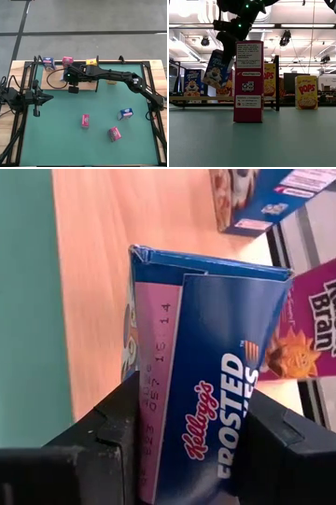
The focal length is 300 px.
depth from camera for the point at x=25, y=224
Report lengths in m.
Around 0.253 m
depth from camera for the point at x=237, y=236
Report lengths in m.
Around 0.282 m
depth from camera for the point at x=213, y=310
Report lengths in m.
Around 0.069 m
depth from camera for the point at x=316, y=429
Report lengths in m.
Around 0.067 m
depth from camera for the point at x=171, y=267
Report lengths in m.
Around 0.069 m
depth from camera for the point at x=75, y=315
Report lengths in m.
Around 0.214 m
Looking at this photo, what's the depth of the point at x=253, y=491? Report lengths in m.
Around 0.076 m
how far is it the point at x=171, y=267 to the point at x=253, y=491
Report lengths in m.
Around 0.059 m
